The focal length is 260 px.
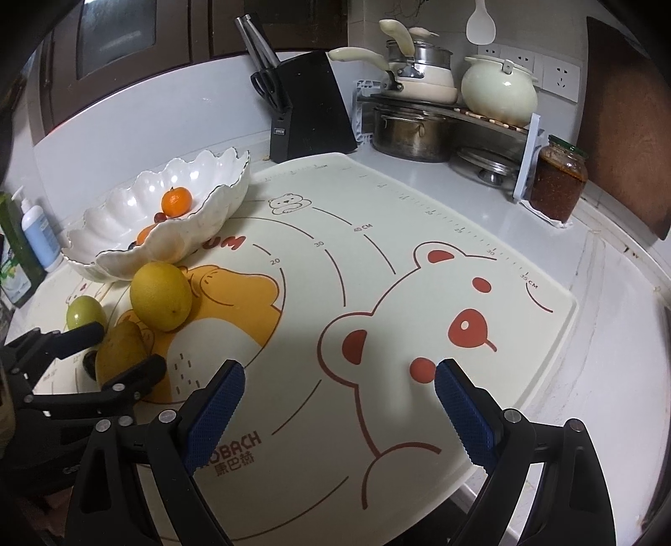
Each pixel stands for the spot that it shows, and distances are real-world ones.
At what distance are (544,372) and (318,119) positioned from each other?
1.651 ft

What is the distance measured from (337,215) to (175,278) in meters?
0.20

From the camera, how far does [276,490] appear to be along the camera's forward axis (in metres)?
0.11

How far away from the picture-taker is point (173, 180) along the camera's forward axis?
33.7 centimetres

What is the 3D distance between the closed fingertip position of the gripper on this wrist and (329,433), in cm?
4.7

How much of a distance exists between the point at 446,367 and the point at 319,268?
0.16 metres

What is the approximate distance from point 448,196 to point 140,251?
404 millimetres

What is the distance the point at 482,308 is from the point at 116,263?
12.73 inches

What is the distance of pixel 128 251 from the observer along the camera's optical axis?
166mm

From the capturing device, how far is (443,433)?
0.424ft

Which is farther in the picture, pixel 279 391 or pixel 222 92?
pixel 222 92

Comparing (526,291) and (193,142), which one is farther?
(193,142)

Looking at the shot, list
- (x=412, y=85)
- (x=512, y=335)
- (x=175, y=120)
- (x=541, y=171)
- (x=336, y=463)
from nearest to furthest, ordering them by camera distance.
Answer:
(x=336, y=463)
(x=512, y=335)
(x=541, y=171)
(x=175, y=120)
(x=412, y=85)

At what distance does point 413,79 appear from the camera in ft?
1.21

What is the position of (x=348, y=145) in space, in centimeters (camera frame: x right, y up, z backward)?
(1.9, 30.1, -48.4)

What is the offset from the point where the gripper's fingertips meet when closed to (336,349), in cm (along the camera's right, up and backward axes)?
(-0.3, -0.5, -4.6)

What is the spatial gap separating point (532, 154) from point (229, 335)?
0.47 metres

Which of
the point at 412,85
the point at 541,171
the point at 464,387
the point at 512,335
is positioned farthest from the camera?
the point at 412,85

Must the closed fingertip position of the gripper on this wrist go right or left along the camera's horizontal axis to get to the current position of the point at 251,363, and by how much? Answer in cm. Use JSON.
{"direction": "left", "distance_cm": 6.1}

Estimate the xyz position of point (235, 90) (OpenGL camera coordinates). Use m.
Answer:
(-0.206, 0.395, -0.371)

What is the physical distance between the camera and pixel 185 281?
0.585 feet

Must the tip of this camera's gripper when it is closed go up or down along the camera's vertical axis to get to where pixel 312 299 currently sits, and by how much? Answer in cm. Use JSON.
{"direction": "up", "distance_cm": 2.8}

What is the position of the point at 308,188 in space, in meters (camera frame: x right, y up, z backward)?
(-0.046, 0.150, -0.365)

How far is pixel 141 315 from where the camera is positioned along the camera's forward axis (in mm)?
156

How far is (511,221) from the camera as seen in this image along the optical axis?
1.035ft

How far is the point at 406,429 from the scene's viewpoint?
0.13 m

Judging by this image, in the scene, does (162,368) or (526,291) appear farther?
(526,291)
